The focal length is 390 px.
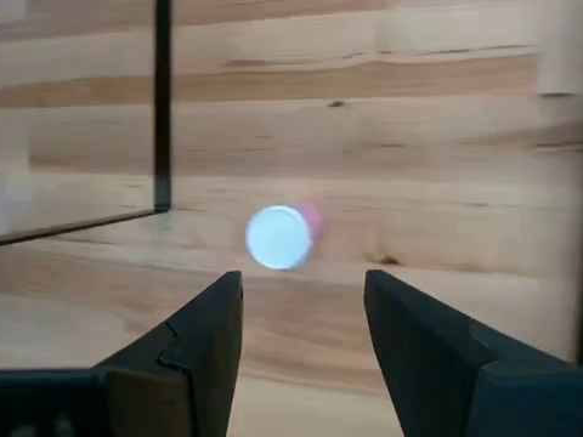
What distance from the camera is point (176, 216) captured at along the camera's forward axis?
0.812 ft

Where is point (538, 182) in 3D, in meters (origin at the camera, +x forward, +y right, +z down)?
(0.204, 0.125, -0.018)

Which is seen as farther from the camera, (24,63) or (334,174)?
(24,63)

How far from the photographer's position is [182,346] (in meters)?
0.064

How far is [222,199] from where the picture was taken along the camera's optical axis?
0.240m

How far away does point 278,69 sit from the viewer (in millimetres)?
226

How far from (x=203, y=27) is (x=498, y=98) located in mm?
169

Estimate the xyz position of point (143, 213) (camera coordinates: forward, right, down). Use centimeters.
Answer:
(24.9, -9.5, -0.3)

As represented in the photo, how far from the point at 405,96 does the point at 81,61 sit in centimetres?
20.7

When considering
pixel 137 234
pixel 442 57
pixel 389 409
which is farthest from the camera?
pixel 137 234

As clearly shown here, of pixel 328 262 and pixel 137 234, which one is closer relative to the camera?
pixel 328 262

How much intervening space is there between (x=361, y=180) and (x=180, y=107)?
0.391 feet

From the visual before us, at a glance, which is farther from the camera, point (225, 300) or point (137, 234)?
point (137, 234)

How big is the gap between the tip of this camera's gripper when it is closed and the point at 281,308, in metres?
0.134

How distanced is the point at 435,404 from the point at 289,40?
0.672 ft

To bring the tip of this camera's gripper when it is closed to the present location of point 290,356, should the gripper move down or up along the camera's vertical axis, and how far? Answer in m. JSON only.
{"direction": "down", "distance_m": 0.065}

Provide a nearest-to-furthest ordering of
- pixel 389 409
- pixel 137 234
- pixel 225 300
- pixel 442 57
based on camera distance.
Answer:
pixel 225 300 → pixel 442 57 → pixel 389 409 → pixel 137 234

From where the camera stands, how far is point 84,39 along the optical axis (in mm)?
251

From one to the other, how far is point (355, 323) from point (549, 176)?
4.98 inches

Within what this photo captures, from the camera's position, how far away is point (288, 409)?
242mm

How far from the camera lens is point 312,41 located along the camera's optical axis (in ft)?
0.725

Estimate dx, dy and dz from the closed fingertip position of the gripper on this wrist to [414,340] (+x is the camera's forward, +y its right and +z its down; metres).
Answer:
(-0.031, 0.019, 0.005)

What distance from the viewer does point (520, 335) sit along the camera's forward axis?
0.211 m

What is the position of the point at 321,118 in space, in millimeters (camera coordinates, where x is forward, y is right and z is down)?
(224, 17, -57)

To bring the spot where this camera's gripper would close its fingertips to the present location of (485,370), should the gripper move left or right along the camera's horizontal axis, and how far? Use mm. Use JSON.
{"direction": "right", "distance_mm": 23}

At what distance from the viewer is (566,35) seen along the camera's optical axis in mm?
195

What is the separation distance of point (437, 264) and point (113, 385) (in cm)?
20.5
